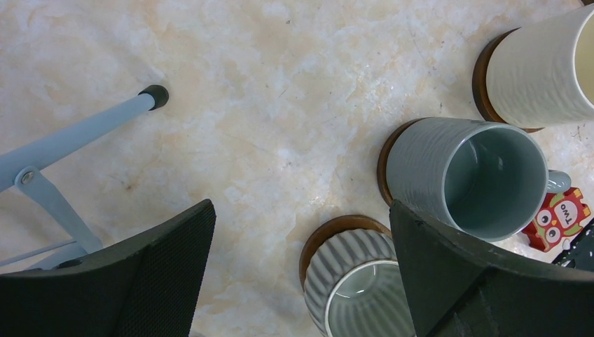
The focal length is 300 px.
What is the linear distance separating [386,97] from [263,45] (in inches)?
5.18

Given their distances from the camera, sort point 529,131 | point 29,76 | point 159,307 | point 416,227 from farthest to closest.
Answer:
point 529,131 → point 29,76 → point 416,227 → point 159,307

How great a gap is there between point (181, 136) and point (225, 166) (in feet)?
0.161

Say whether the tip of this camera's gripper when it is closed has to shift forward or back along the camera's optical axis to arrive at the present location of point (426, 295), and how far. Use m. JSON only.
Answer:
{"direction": "back", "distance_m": 0.043}

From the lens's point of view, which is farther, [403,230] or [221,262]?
[221,262]

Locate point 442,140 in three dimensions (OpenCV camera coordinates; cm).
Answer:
(10.8, -2.2, 23.1)

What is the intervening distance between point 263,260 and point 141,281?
0.757ft

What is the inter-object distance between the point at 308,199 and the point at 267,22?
173mm

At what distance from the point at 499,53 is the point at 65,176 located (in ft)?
1.389

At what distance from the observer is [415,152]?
0.254 metres

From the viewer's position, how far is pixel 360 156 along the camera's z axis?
1.008ft

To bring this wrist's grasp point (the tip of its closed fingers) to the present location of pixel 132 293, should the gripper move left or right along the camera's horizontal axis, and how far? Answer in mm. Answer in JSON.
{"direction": "left", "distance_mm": 43}

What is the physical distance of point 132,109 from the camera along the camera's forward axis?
0.223 meters

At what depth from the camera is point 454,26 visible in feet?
1.015

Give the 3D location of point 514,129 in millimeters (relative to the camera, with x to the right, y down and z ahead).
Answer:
(155, -28, 218)

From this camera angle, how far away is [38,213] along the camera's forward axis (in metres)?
0.270

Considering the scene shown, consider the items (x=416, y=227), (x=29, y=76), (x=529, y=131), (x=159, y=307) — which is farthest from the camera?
(x=529, y=131)

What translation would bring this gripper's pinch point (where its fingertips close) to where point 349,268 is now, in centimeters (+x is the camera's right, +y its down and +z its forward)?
(3.5, 5.6, 7.8)

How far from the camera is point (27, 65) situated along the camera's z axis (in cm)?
25.9

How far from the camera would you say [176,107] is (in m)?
0.279

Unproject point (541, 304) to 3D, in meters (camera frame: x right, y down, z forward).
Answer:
(0.045, 0.026, 0.057)

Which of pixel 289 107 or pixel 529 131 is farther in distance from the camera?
pixel 529 131

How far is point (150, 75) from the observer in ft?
0.896

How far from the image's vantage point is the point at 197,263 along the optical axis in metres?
0.124

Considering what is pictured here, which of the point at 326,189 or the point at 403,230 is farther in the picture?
the point at 326,189

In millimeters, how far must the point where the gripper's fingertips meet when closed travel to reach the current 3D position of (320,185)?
156

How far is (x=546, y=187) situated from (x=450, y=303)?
7.86 inches
